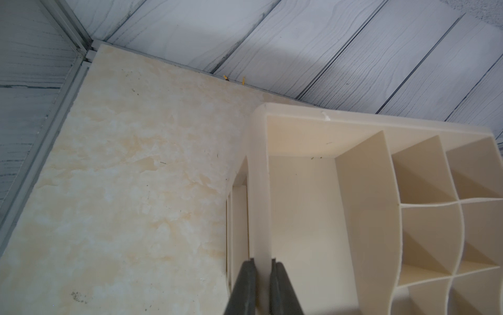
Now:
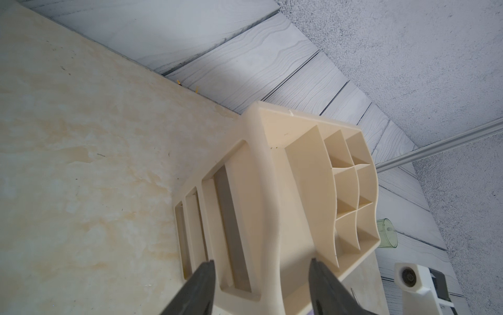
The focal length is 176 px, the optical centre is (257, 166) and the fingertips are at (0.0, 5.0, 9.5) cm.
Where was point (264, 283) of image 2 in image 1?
out of view
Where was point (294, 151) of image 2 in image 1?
[346, 166]
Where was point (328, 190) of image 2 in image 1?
[389, 238]
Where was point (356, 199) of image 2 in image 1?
[454, 257]
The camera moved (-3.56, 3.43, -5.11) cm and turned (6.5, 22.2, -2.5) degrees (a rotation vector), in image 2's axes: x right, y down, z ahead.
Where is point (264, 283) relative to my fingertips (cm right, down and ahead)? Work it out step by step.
In image 1: out of view, so can't triangulate
Depth ≈ 12.2 cm
Right of the camera ≈ 0.5 cm
Down from the camera ≈ 7.5 cm
From the fingertips = (right, down, depth) - fingertips = (0.5, 7.5, 12.2) - (0.0, 5.0, 9.5) = (0.5, 2.5, 2.7) cm
Would the fingertips close on that exact spot? no
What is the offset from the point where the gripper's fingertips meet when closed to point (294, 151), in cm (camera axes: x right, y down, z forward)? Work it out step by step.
In image 1: (346, 166)
Lens distortion: small
Corrected for the turn = (346, 166) rotated by (-6.5, -22.2, 2.5) degrees = (271, 187)
Disparity in y = 187 - 151 = 36 px
Pixels from centre = 187 - 166 = 21 px
Depth = (focal length * move down - pixels from centre * move ahead) / disparity = (176 * 3.43 - 21 * (-5.11)) / 36 = (603.68 - (-107.31)) / 36 = 710.99 / 36 = 19.7 cm
Right of the camera ≈ 4.2 cm
Down from the camera ≈ -1.5 cm
From the fingertips = (right, down, depth) - fingertips = (4.2, -1.5, 19.7) - (0.0, 5.0, 9.5) = (4.2, -6.5, 10.2) cm
Would the fingertips close on that exact spot? no
